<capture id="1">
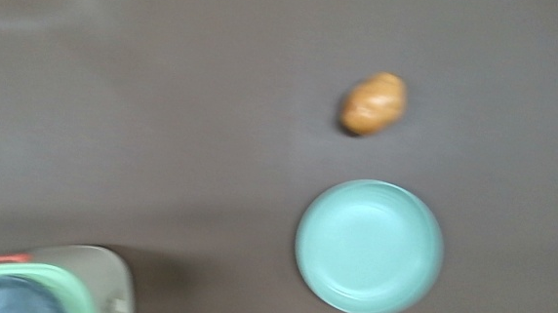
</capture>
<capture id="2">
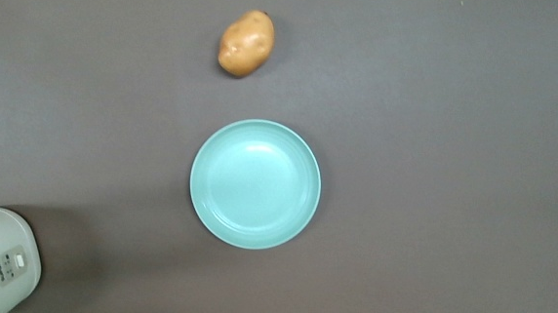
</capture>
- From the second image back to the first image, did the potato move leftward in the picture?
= no
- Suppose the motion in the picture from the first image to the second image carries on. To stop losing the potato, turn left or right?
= left
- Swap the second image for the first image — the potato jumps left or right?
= right
